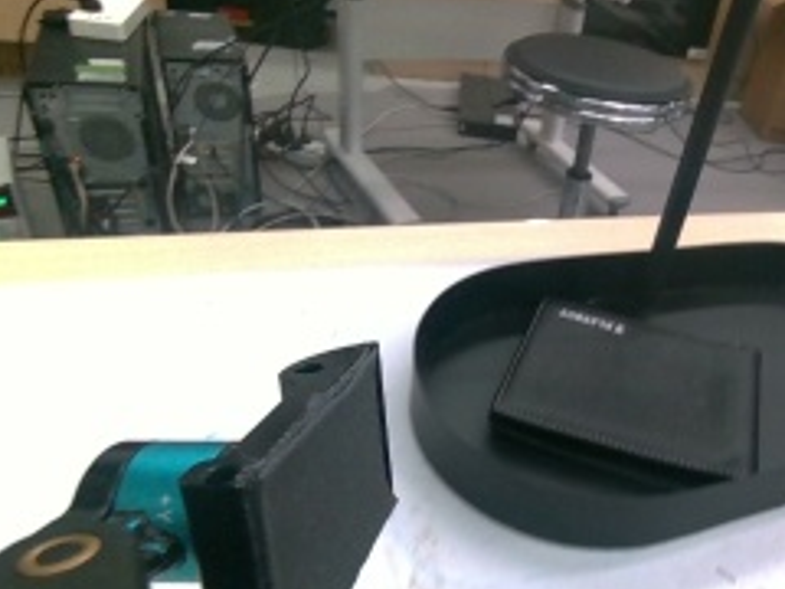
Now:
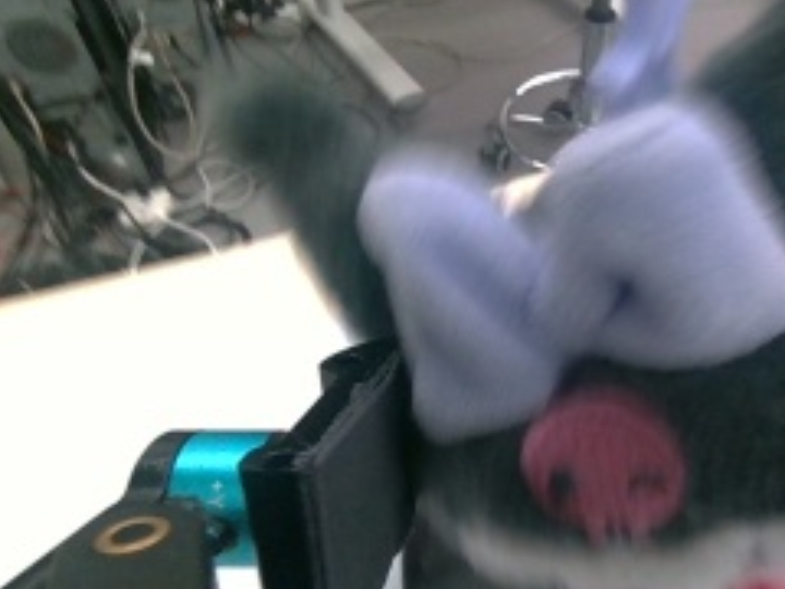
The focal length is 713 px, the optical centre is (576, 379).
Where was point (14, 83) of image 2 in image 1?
[74, 163]
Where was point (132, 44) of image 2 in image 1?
[180, 150]
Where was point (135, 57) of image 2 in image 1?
[180, 159]
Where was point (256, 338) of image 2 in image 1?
[321, 267]
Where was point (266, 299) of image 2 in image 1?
[328, 250]
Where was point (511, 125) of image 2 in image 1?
hidden
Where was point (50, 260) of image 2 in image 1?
hidden
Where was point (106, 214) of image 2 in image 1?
hidden
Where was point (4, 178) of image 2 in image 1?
hidden
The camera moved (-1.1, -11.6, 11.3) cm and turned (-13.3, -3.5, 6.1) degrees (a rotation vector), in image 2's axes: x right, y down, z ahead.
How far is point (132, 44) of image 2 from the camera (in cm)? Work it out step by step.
In image 1: (180, 150)
Lens distortion: small
Without the rotation = (180, 150) rotated by (13.3, 3.5, -6.1) degrees = (167, 8)
Parallax in y = 8 − 44 = -36 px
Pixels from centre = 8 − 379 = -371 px
Depth = (focal length × move down − pixels from centre × move ahead) / parallax = (713 × (-11.6) − (-371) × 11.3) / (-36) = (-8270.8 − (-4192.3)) / (-36) = -4078.5 / (-36) = 113.3 cm
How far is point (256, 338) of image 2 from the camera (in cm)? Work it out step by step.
In image 1: (321, 267)
Lens distortion: small
Without the rotation = (321, 267) rotated by (13.3, 3.5, -6.1) degrees = (335, 120)
Parallax in y = 120 − 338 = -218 px
Pixels from centre = 120 − 379 = -259 px
Depth = (focal length × move down − pixels from centre × move ahead) / parallax = (713 × (-11.6) − (-259) × 11.3) / (-218) = (-8270.8 − (-2926.7)) / (-218) = -5344.1 / (-218) = 24.5 cm
